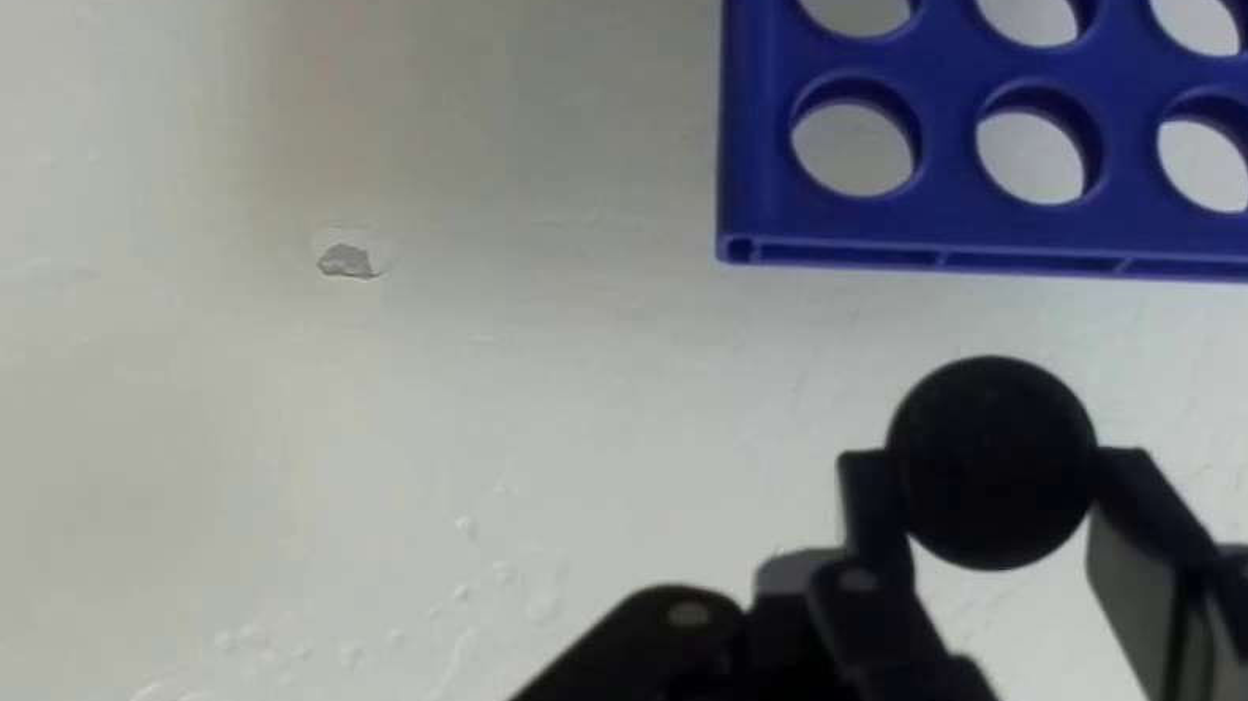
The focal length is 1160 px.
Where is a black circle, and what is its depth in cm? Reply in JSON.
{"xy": [992, 463], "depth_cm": 16.7}
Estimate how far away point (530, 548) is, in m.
0.282
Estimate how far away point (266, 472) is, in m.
0.266
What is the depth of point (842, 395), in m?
0.315
